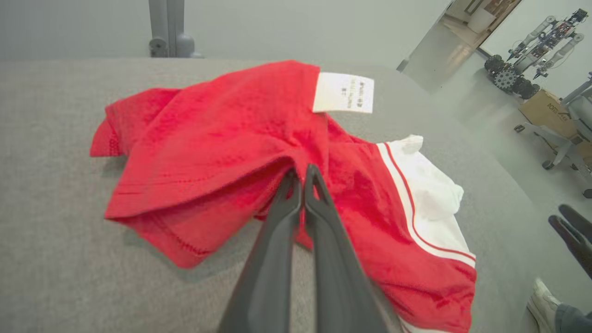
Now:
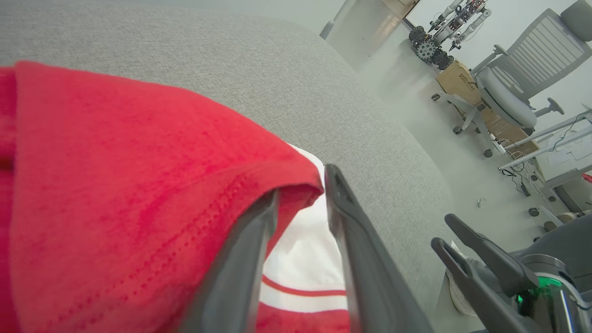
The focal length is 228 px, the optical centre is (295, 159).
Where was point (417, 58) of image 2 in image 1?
[495, 87]
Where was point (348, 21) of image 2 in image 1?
[416, 55]
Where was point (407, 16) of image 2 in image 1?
[481, 45]
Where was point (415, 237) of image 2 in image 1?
[505, 241]
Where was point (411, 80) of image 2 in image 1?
[489, 110]
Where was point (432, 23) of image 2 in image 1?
[511, 51]
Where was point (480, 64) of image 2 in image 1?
[573, 93]
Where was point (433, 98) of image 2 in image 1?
[516, 129]
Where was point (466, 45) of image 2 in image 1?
[554, 72]
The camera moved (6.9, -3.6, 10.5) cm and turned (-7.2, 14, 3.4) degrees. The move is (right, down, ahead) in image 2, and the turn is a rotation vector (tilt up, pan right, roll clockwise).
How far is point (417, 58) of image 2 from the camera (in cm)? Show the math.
Match in image 1: (495, 87)
Lens distortion: too large to triangulate
Estimated depth ≈ 276.0 cm
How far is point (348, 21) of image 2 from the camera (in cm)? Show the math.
Match in image 1: (416, 55)
Lens distortion: small
Without the rotation = (416, 55) rotated by (7.2, -14, -3.4) degrees = (350, 24)
Shift in y = 24 − 21 = 3 px, too small to triangulate
Estimated depth ≈ 222.4 cm
